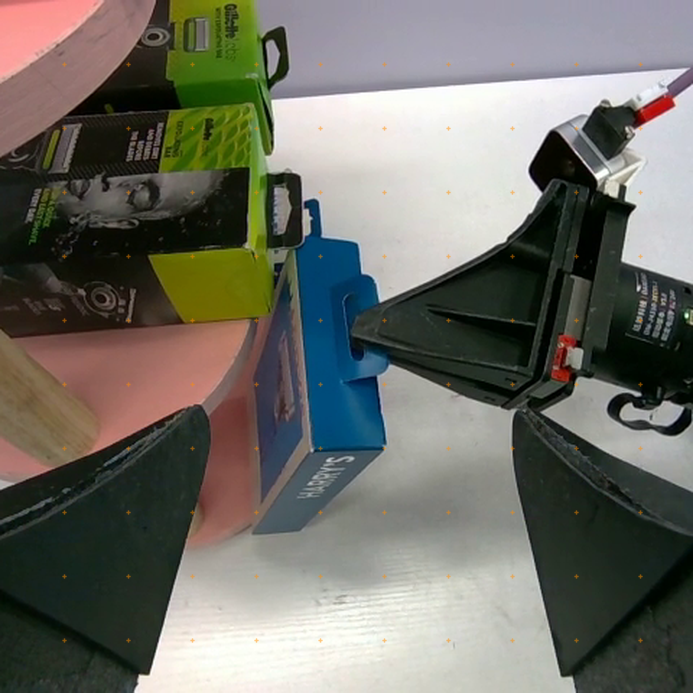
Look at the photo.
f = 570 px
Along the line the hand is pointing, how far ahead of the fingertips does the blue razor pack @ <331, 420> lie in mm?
47 millimetres
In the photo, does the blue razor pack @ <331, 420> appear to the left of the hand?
Yep
